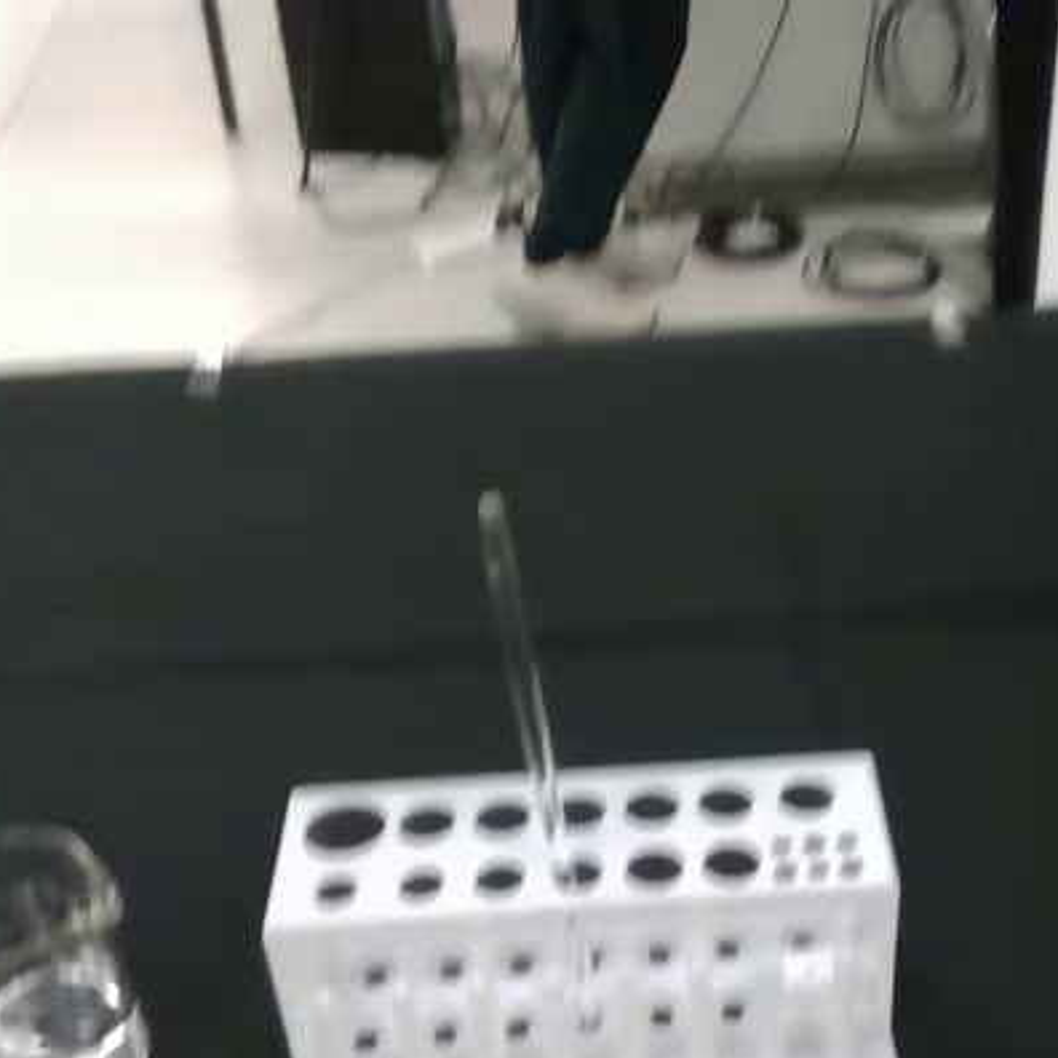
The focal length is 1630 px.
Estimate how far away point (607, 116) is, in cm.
245.7
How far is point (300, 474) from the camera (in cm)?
98.2
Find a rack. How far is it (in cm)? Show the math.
Pixel: (578, 952)
Endpoints: (273, 977), (896, 925)
Size in the image = √((896 - 273)² + (977 - 925)²) = 625 px
Physical size ≈ 22.8 cm
Depth = focal length × physical size / size in the image = 1630 × 22.8 / 625 = 59.5 cm
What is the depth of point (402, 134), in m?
3.135
